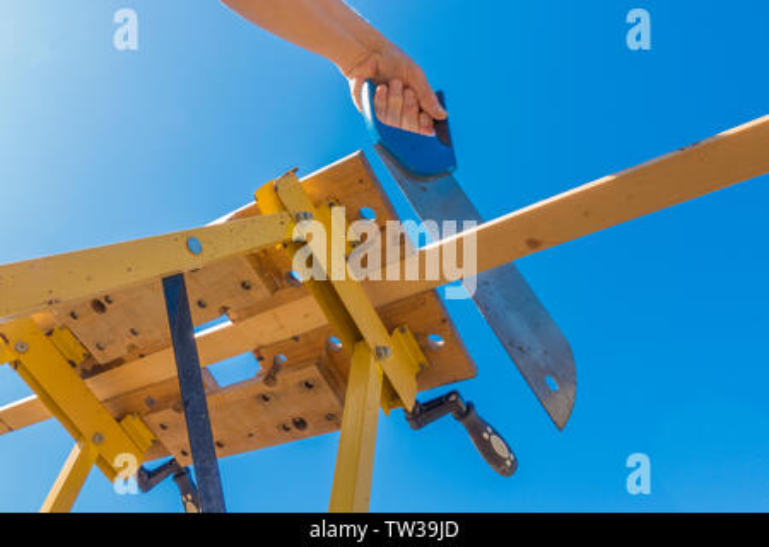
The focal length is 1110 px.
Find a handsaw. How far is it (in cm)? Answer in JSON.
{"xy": [489, 286], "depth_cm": 128.8}
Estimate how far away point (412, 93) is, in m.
1.165
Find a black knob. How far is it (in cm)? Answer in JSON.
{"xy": [487, 441], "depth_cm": 135.1}
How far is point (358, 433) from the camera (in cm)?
115.3
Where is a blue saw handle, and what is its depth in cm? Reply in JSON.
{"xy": [410, 144], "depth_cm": 118.7}
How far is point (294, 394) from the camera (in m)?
1.384
